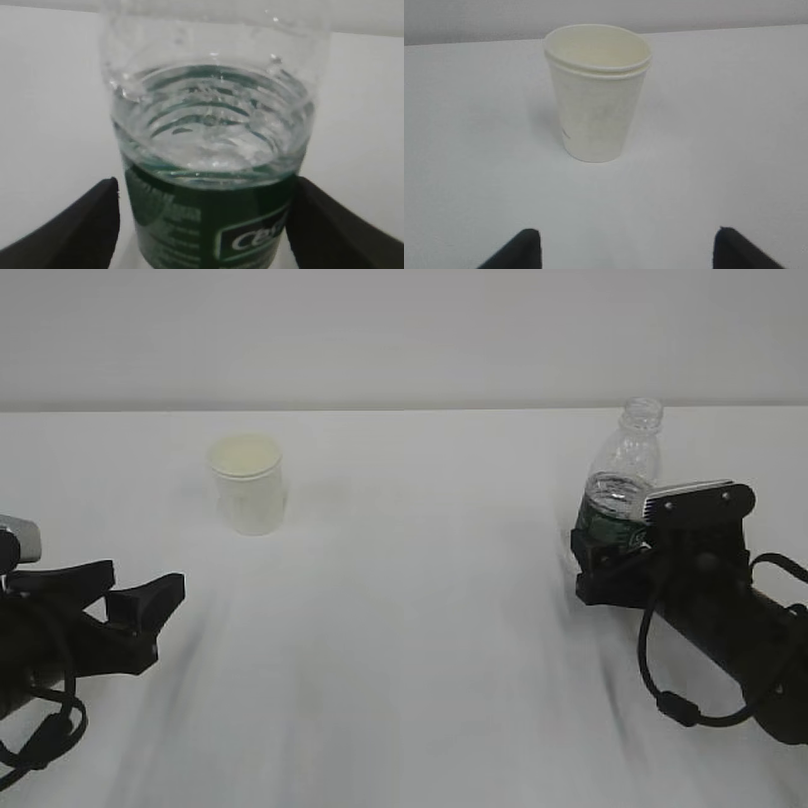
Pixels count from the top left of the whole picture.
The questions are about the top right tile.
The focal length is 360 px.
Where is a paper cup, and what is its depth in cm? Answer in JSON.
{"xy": [596, 92], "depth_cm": 24.3}
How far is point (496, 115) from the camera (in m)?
0.329
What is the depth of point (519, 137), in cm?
30.7
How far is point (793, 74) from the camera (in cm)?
44.6
